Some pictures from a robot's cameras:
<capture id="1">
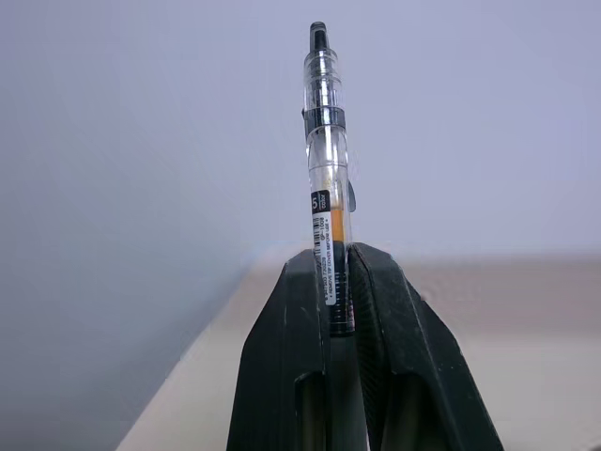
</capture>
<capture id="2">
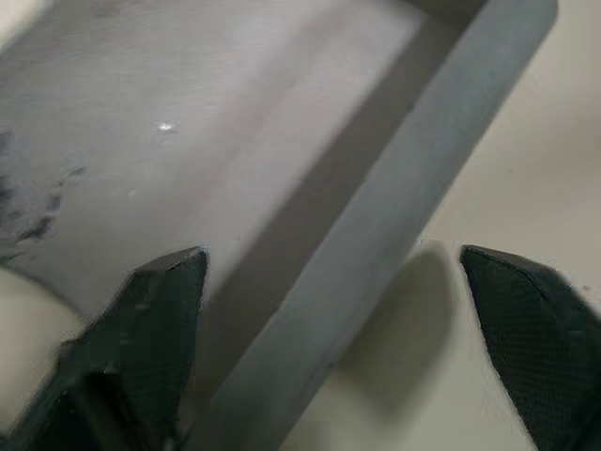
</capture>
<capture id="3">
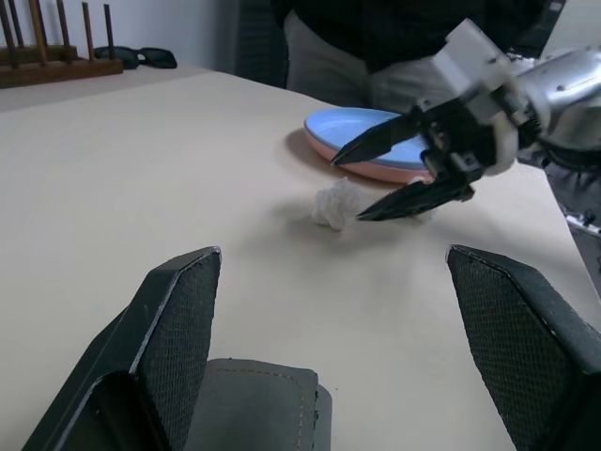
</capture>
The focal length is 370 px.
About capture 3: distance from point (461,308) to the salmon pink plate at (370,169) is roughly 12 inches
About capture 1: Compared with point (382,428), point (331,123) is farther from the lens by 2 inches.
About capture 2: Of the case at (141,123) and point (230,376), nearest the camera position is point (230,376).
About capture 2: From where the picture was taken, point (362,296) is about 3 inches away.
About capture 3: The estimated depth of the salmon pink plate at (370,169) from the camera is 15 inches.
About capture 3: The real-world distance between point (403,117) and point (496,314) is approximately 9 inches.
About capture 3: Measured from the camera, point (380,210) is 11 inches away.
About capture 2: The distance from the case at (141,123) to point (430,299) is 4 inches.
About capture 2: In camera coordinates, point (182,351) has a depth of 3 inches.
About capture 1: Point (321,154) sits 4 inches from the camera.
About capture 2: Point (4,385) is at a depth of 4 inches.
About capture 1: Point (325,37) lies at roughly 5 inches from the camera.
